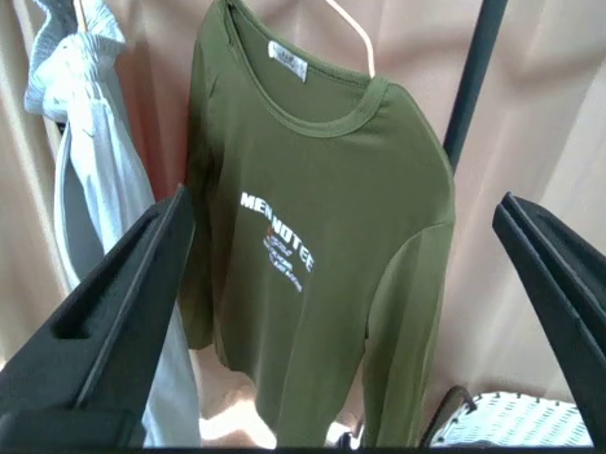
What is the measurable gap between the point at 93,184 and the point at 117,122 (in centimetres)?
4.7

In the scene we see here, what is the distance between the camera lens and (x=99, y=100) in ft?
0.939

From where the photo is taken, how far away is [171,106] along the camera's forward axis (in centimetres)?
62.7

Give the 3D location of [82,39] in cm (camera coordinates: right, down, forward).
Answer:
(-15.0, -12.8, 28.7)

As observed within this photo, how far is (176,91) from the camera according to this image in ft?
2.004

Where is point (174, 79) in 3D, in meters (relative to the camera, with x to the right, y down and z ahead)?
(-0.183, -0.211, 0.602)

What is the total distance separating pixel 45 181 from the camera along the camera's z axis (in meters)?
0.676

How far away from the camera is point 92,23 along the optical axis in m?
0.307

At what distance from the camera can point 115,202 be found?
1.003 feet

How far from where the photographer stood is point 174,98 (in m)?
0.619

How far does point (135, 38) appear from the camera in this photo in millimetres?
565

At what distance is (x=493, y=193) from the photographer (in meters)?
0.725

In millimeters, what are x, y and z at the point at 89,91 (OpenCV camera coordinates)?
(-143, -92, 285)
